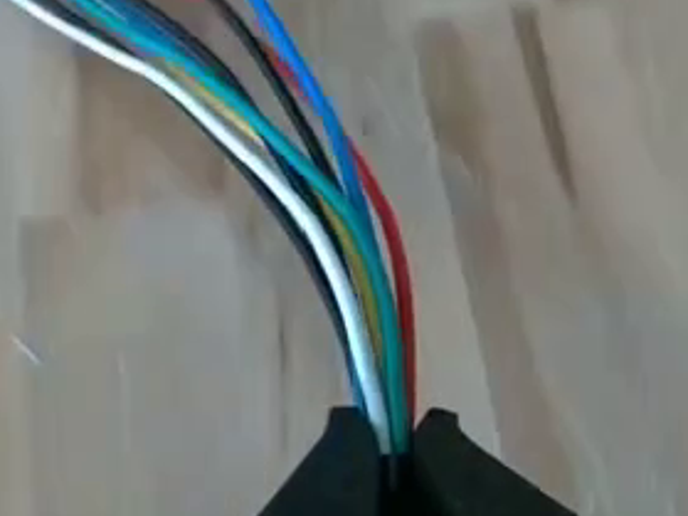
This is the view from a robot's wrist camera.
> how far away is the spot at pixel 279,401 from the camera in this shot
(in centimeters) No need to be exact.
Roughly 15 cm.
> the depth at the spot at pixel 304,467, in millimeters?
Around 84 mm.
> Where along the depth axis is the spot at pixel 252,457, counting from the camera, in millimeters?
147 mm.
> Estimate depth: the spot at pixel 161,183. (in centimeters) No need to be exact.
I'd say 17 cm.
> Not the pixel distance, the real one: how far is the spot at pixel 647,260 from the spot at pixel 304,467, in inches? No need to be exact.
Around 4 in, point to point.
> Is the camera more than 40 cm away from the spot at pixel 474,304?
no
